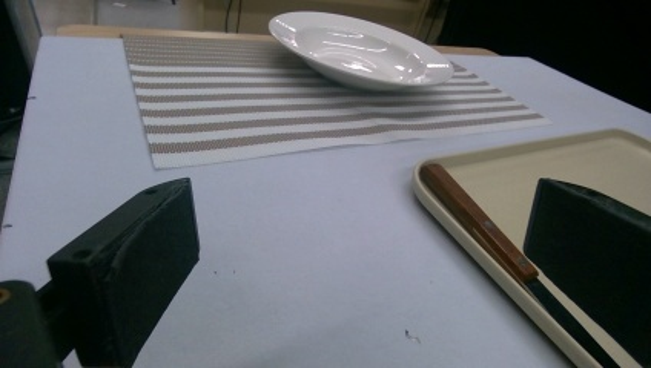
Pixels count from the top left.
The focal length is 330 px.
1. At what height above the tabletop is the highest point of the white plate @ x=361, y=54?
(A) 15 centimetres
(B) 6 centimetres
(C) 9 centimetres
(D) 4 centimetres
(D) 4 centimetres
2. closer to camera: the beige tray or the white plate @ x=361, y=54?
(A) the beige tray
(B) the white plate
(A) the beige tray
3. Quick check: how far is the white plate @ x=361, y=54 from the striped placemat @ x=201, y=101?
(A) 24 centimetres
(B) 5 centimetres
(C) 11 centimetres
(A) 24 centimetres
